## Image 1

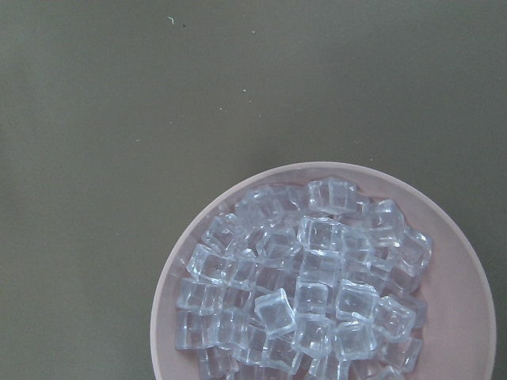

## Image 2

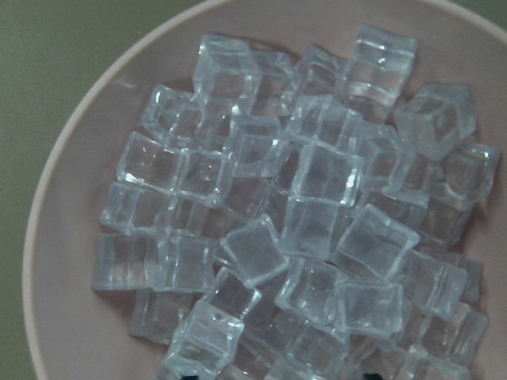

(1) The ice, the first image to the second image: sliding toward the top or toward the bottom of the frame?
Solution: toward the top
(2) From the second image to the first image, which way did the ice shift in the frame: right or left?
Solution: left
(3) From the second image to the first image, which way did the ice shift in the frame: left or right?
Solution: left
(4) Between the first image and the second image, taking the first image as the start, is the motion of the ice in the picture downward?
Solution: no
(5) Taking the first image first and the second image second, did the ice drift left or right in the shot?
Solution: right
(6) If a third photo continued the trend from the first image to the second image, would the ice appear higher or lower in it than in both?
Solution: higher
